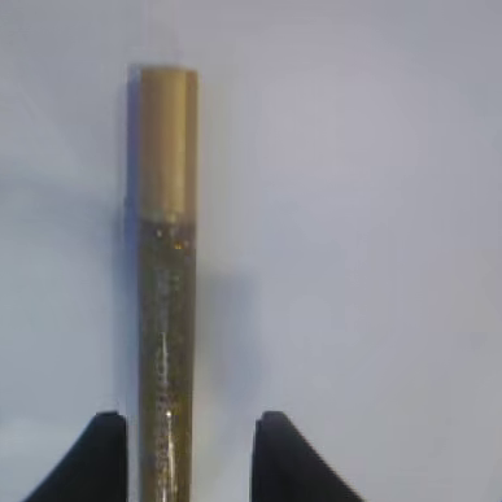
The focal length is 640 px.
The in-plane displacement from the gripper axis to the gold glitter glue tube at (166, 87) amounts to 0.005 m left and 0.064 m up.
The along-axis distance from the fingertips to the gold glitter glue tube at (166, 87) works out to 0.039 m.
